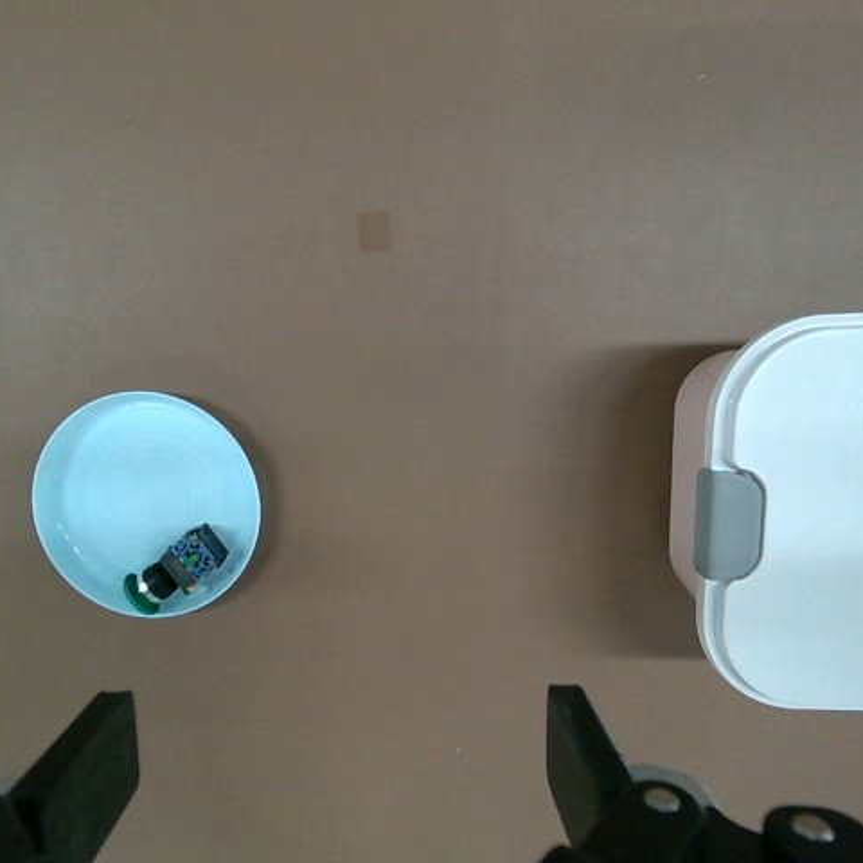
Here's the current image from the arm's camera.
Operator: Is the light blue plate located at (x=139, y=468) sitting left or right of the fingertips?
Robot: left
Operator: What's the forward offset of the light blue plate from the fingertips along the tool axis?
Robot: 15.8 inches
